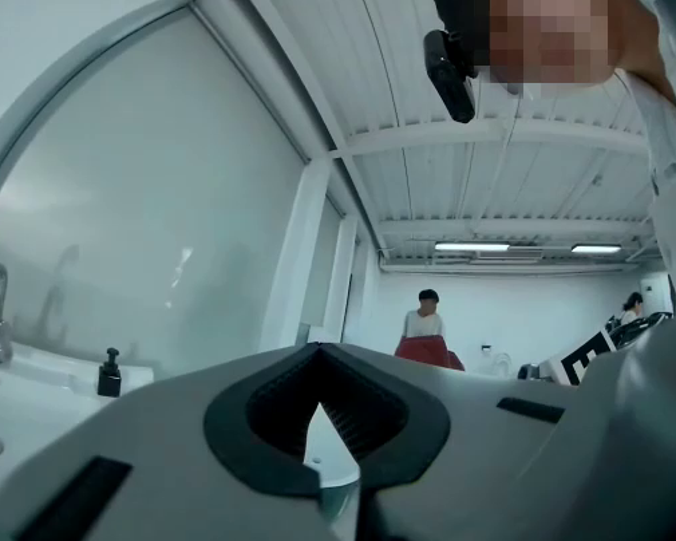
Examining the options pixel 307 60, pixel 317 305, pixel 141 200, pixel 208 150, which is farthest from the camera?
pixel 317 305

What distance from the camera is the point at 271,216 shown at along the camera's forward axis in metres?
1.386

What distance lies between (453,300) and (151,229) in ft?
15.016

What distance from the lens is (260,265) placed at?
131.4cm

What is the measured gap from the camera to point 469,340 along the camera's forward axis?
359.1 cm

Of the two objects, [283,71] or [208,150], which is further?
[283,71]

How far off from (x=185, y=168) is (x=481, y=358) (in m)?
4.966

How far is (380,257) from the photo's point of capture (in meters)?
4.402

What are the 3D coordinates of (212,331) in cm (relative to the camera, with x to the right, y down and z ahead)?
(-67.6, 34.9, 96.5)

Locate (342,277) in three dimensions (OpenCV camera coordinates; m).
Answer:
(0.051, 0.094, 2.534)

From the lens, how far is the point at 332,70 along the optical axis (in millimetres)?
1168

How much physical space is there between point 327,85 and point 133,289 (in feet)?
6.460

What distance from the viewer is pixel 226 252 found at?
1.043 meters

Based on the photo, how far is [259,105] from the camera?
1117 millimetres

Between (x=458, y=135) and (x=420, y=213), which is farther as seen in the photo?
(x=420, y=213)

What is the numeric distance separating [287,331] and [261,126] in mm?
1531

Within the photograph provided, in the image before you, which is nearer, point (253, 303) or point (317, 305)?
point (253, 303)

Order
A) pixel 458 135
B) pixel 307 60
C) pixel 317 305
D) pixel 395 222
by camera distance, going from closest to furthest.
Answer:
pixel 307 60, pixel 458 135, pixel 317 305, pixel 395 222

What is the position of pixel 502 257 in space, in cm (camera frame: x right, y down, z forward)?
(317.3, -17.1, 335.9)

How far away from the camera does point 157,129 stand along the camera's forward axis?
556mm

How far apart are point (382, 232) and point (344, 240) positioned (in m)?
1.018

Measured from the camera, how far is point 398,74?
3.771 ft

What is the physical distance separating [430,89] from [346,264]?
2069mm
